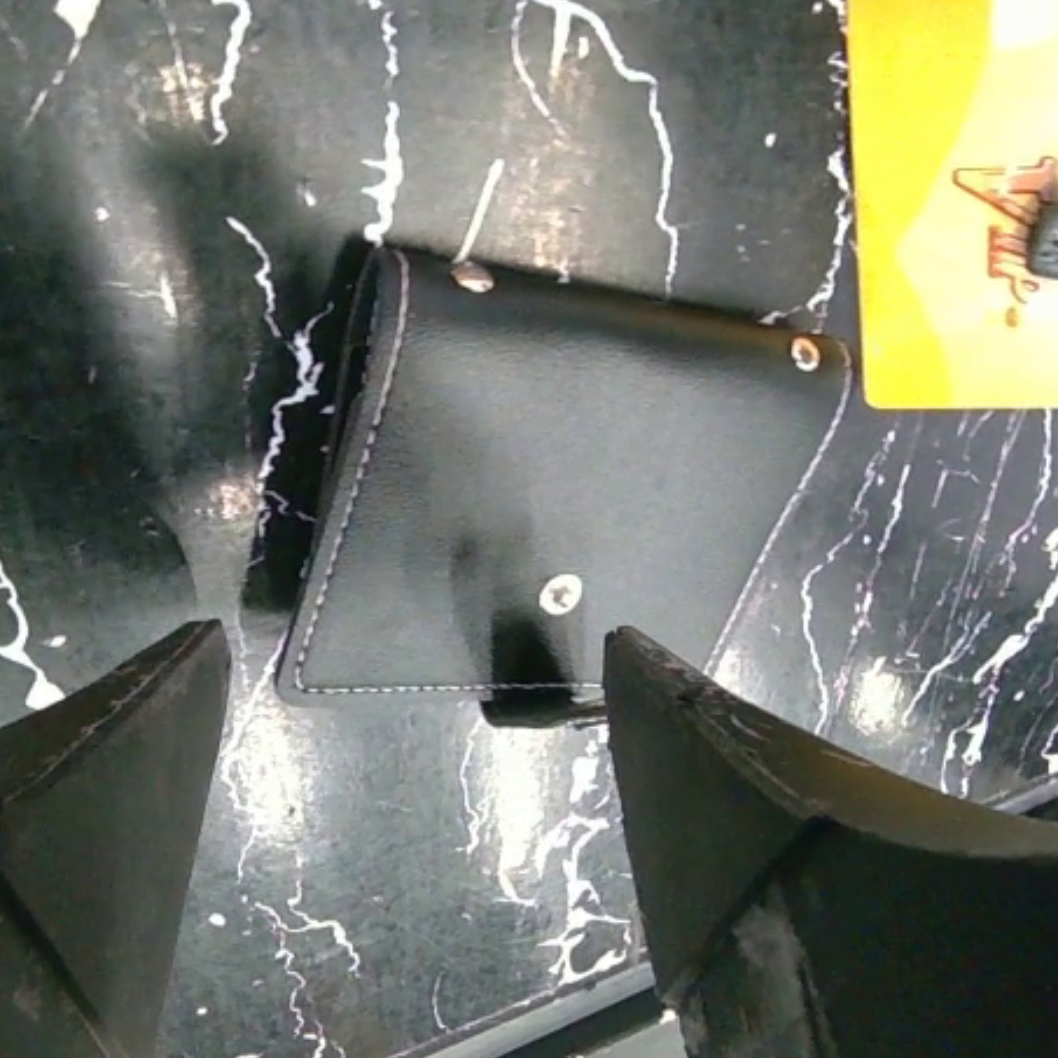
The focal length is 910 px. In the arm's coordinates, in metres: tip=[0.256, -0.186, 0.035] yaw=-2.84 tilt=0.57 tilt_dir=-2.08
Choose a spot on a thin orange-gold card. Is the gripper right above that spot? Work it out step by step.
Thin orange-gold card: at (1007, 71)
Going straight down, the gripper lands at: (381, 603)
Error right in the picture: about 0.109 m
Error up in the picture: about 0.083 m
Picture right, in the arm's axes = (cos(yaw), sin(yaw)) = (cos(-2.84), sin(-2.84)) = (-0.955, -0.297)
Picture up, in the arm's axes = (-sin(yaw), cos(yaw)) = (0.297, -0.955)
Move = error right * picture right + error up * picture up = 0.109 * (-0.955, -0.297) + 0.083 * (0.297, -0.955) = (-0.079, -0.112) m
Goal = tip + move = (0.256, -0.186) + (-0.079, -0.112) = (0.177, -0.298) m
Length of the move = sqrt((-0.079)^2 + (-0.112)^2) = 0.137 m
Lined up (within 0.02 m)? 0.137 >= 0.02, so no
